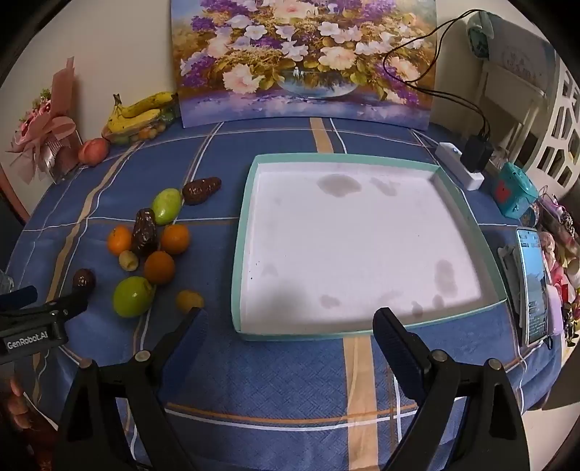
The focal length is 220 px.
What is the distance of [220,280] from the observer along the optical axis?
0.215 m

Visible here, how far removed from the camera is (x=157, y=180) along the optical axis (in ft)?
1.015

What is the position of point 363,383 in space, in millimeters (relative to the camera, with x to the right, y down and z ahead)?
(63, 114, 156)

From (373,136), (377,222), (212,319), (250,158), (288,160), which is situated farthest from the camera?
(373,136)

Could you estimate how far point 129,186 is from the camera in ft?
1.008

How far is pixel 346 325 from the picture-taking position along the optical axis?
18.6 cm

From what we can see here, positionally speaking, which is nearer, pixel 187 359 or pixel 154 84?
pixel 187 359

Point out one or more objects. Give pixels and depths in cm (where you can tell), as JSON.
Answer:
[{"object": "shallow teal box", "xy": [363, 158], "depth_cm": 28.6}, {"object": "phone", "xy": [533, 286]}]

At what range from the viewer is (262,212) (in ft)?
0.858

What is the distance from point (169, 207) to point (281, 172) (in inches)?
6.21

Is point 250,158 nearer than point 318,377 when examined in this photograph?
No

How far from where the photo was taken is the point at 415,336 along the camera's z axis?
7.4 cm

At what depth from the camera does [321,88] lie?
37.6cm

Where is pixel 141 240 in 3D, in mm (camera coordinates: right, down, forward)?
(-167, -9, 213)

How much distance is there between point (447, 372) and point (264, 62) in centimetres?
51.8

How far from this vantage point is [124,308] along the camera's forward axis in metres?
0.168

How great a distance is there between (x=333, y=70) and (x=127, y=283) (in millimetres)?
503

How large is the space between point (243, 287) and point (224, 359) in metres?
0.070
